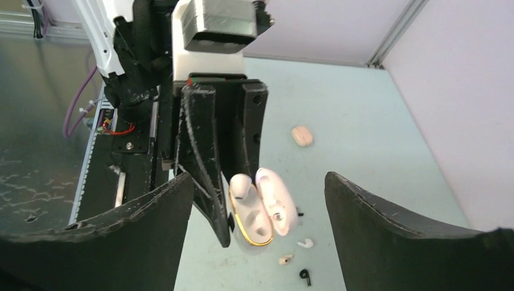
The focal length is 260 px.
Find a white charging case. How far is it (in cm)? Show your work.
Location: (261, 205)
Opposite edges: (232, 217), (293, 201)
Apparent size = sqrt((293 - 232)^2 + (217 - 201)^2) = 63 px
True size ≈ 4.4 cm
Distance = focal length * true size / apparent size = 260 * 4.4 / 63 = 18.2 cm
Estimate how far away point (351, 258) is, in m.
0.106
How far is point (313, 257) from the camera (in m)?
0.513
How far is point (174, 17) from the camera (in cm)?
18.2
